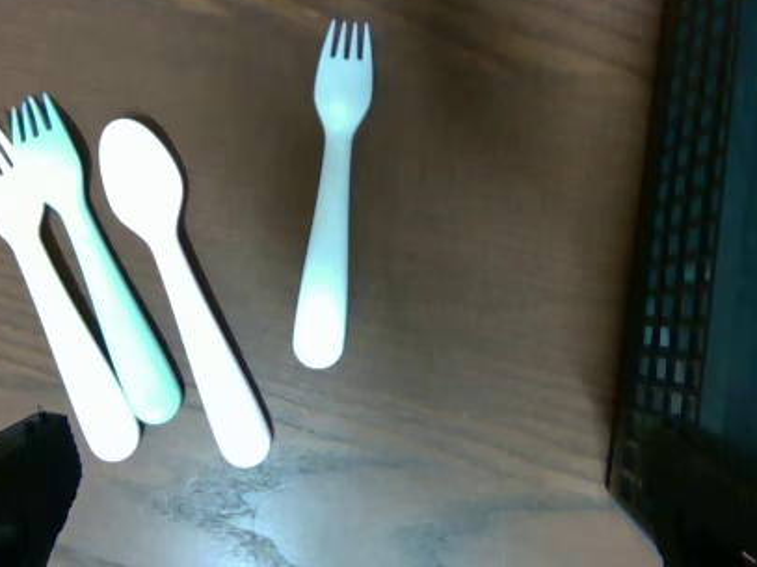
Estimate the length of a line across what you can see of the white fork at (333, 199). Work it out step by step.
Real size: about 15.9 cm
Edge pixels: (319, 367), (349, 25)
Size in pixels = sqrt((349 - 319)^2 + (367 - 25)^2) = 343 px
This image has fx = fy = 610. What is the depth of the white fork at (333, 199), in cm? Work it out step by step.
Distance from the camera = focal length * real size / size in pixels = 610 * 15.9 / 343 = 28.3 cm
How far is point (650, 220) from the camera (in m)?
0.26
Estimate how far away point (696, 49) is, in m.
0.25
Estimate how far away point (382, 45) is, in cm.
28.7
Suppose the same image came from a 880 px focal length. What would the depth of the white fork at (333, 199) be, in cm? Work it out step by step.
Distance from the camera = focal length * real size / size in pixels = 880 * 15.9 / 343 = 40.8 cm
